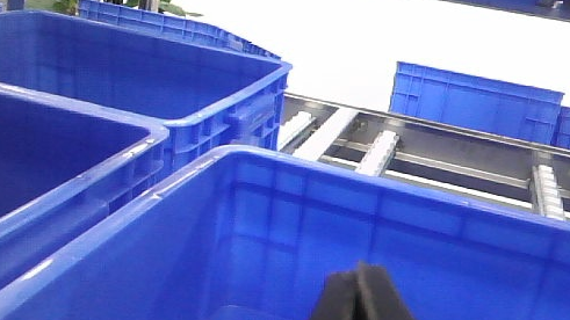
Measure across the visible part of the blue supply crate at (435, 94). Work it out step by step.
Actual size ≈ 42.2 cm
Edges: (394, 86), (556, 118)
Size in the image = √((556 - 394)² + (118 - 86)²) = 165 px
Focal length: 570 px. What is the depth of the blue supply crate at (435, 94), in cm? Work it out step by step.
Depth = focal length · actual size / size in the image = 570 · 42.2 / 165 = 145.8 cm
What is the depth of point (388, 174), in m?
1.133
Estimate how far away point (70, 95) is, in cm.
85.4
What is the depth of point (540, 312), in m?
0.465
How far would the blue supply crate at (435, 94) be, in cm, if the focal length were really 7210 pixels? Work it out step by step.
Depth = focal length · actual size / size in the image = 7210 · 42.2 / 165 = 1844.0 cm
